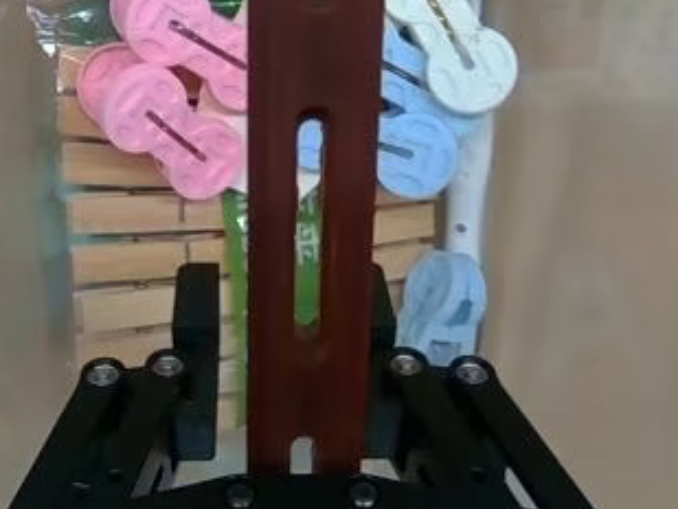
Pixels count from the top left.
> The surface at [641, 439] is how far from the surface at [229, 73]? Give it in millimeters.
247 mm
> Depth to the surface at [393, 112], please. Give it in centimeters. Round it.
25 cm
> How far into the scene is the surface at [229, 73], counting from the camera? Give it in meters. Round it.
0.24 m
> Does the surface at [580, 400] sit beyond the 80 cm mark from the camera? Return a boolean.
False
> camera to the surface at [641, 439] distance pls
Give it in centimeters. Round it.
38 cm
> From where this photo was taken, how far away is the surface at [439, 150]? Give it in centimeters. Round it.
25 cm
